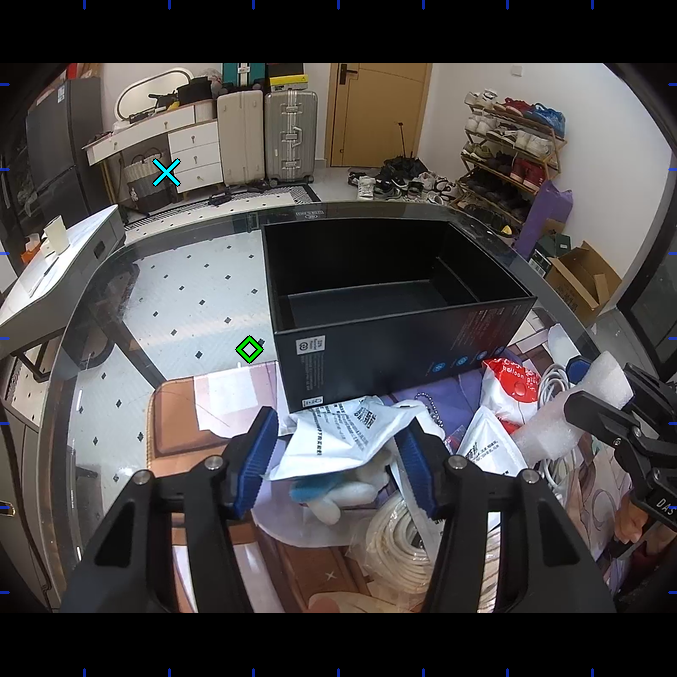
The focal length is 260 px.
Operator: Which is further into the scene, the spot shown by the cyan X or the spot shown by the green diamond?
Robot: spot shown by the cyan X
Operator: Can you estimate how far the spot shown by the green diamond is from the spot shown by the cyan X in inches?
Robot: 76.2
